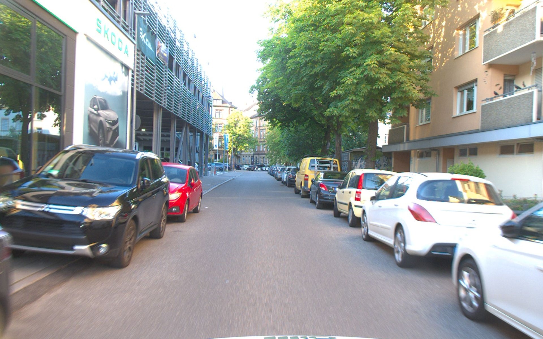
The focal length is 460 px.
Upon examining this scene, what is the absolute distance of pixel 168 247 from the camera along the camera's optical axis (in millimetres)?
8201

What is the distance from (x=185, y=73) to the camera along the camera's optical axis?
36.3 meters

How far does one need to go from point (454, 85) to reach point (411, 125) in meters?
6.50

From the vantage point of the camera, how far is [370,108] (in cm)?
1807

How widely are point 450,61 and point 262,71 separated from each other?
689 inches

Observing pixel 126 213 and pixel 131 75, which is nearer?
pixel 126 213

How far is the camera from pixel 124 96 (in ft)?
57.2

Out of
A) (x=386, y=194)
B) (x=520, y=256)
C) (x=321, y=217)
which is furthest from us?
(x=321, y=217)

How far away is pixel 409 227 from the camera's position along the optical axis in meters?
7.00

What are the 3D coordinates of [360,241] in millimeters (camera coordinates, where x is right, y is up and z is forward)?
(1757, -1491, 9530)

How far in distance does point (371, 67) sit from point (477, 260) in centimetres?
1305

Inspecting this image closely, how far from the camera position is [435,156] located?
82.0 feet

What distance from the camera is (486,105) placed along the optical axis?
18.7m

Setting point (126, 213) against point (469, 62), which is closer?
point (126, 213)

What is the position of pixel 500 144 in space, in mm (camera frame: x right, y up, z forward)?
(9079, 856, 18452)

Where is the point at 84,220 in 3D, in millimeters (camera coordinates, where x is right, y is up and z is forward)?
(-2477, -664, 5894)

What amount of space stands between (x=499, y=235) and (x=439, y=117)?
69.2 ft

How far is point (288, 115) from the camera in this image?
4327 centimetres

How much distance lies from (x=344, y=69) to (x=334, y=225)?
9.28m

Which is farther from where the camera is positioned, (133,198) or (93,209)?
(133,198)

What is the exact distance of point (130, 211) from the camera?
6288 mm

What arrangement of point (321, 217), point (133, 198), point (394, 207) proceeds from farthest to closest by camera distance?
1. point (321, 217)
2. point (394, 207)
3. point (133, 198)

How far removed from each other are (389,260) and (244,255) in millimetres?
2415
